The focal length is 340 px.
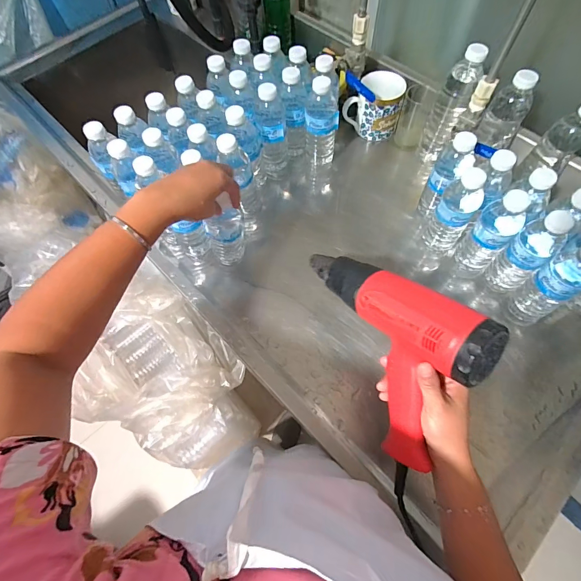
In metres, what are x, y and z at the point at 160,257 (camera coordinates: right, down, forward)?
(-0.247, -0.063, 0.648)

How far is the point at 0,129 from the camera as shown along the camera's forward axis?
3.555 feet

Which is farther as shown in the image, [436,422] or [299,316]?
[299,316]

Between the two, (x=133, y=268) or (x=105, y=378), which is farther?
(x=105, y=378)

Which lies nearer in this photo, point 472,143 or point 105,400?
point 472,143

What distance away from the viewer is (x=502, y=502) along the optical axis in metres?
0.460

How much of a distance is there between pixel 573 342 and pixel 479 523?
366 mm

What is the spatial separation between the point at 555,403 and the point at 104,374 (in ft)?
3.236

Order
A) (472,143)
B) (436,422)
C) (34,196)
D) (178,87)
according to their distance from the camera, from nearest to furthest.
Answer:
(436,422), (472,143), (178,87), (34,196)

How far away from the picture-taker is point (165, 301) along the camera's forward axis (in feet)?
3.091

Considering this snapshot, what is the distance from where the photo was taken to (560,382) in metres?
0.518

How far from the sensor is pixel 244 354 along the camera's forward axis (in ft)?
1.812

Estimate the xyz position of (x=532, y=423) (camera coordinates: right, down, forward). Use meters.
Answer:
(0.351, 0.192, 0.496)

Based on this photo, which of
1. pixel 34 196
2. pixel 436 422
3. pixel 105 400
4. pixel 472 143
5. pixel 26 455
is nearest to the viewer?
pixel 26 455

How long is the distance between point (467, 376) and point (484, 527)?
153mm

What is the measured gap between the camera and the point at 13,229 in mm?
1237

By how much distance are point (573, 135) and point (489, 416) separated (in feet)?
1.407

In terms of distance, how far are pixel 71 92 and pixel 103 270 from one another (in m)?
0.990

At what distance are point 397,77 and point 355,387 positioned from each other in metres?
0.607

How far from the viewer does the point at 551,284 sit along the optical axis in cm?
47.0

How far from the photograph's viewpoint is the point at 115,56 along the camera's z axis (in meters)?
1.030

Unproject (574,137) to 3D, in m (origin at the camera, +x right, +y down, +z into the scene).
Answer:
(0.413, -0.223, 0.498)

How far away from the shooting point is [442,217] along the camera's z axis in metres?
0.543
